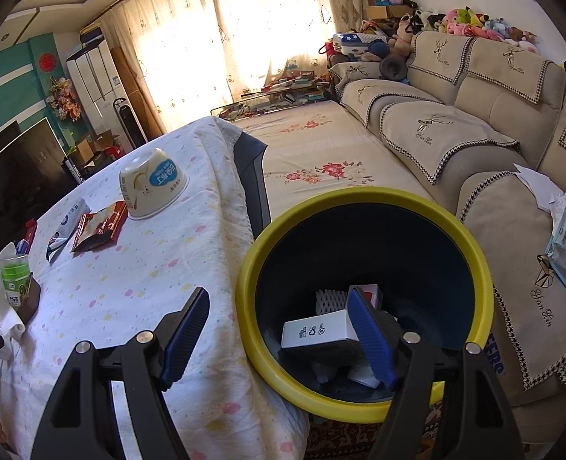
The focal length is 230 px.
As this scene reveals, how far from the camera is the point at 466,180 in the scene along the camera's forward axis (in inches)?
22.75

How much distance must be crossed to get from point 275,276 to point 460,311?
194 millimetres

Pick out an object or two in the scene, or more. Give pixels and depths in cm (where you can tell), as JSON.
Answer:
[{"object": "red wrapper", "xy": [99, 227], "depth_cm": 21.4}, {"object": "white box", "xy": [317, 331], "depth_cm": 19.9}, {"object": "yellow-rimmed bin", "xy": [480, 259]}, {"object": "upturned paper bowl", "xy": [152, 182], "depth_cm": 21.4}]

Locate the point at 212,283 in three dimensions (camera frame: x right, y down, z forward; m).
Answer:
(-0.048, 0.036, 0.149)

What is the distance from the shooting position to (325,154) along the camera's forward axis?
1255 millimetres

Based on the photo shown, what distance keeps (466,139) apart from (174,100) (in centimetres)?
281.0

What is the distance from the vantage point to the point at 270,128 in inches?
68.81

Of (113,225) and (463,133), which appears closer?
(113,225)

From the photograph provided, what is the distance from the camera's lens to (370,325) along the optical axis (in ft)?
0.28

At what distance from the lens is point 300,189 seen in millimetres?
1066

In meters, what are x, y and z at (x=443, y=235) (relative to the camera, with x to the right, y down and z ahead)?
(0.167, 0.006, 0.198)

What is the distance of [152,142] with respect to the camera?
373 millimetres

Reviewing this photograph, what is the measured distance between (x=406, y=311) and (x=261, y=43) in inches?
107.27

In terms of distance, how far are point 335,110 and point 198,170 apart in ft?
6.25

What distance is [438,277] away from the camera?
0.694 ft

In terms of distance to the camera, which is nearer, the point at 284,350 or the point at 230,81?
the point at 284,350

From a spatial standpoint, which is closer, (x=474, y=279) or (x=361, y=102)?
(x=474, y=279)

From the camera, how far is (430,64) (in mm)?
1086
